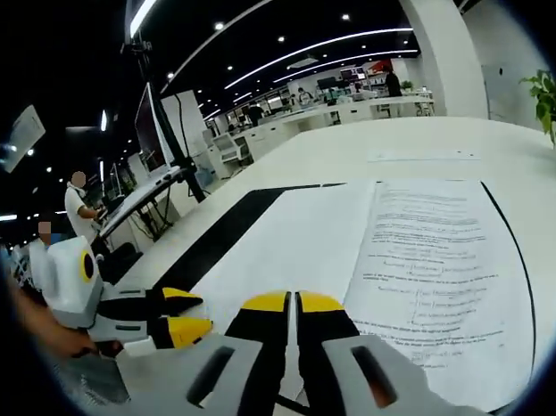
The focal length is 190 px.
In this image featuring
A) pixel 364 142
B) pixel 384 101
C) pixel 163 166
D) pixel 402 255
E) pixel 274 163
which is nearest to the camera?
pixel 402 255

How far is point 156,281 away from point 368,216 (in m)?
0.35

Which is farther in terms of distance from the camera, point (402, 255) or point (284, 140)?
point (284, 140)

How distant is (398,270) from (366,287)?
33mm

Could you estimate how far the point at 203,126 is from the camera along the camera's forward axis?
4.40 m

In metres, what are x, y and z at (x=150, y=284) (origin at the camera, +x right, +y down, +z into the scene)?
(-0.234, 0.137, 0.264)

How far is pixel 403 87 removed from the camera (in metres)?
3.36

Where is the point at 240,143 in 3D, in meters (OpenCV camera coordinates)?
(-0.660, -1.119, 3.115)

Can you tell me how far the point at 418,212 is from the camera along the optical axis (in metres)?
0.17

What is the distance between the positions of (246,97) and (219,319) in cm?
631.2

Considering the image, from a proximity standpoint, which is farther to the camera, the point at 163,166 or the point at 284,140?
the point at 284,140

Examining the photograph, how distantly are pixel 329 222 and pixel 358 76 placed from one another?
5105mm

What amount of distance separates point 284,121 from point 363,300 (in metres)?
2.62

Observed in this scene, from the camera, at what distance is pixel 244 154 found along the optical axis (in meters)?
3.10

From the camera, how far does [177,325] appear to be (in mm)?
129

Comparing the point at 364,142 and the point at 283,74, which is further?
the point at 283,74

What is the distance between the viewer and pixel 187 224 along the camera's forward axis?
0.43 m

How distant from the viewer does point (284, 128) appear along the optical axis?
7.953 feet

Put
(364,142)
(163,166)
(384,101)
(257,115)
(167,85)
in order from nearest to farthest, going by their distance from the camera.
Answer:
(163,166) < (364,142) < (384,101) < (167,85) < (257,115)

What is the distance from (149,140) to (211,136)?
3.57m

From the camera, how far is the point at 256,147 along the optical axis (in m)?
2.75

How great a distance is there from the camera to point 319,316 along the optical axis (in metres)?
0.07

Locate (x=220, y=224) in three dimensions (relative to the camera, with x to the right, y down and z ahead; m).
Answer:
(-0.113, 0.031, 0.361)
